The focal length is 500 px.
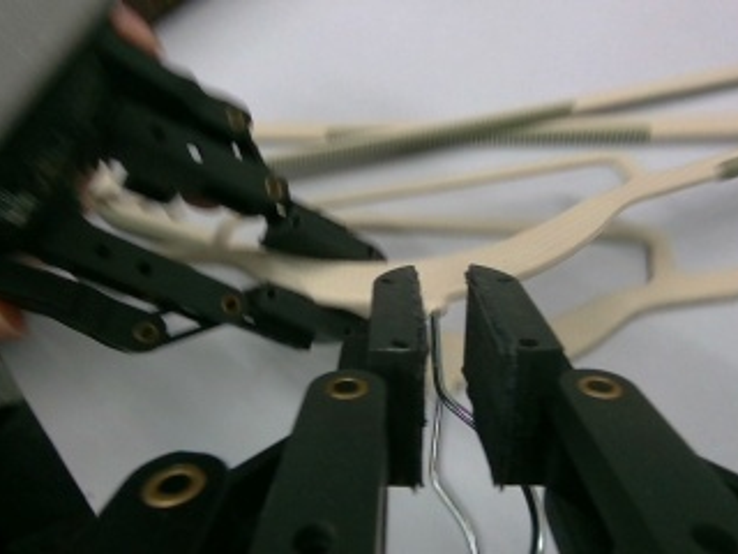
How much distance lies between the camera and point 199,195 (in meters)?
0.151

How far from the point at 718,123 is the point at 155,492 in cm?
24.0

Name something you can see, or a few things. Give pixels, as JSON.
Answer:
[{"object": "thin wire hook stem", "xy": [434, 460]}]

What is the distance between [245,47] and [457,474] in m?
0.283

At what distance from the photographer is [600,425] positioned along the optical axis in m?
0.058

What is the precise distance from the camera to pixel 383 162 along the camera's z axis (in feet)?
0.782

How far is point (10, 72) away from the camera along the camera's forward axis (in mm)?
107

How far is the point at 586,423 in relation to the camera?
5.9 cm

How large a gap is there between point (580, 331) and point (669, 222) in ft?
0.198

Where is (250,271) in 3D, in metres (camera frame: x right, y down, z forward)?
(-0.041, -0.002, 0.179)

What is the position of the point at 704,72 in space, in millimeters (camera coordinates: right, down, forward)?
(155, -95, 221)

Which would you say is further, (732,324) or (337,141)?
(337,141)

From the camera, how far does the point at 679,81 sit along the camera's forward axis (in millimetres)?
222

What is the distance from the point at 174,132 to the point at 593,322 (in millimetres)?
146

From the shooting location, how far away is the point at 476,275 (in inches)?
3.71

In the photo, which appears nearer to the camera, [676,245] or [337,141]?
[676,245]

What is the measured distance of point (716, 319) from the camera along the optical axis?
163 millimetres

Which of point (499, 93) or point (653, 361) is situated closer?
point (653, 361)
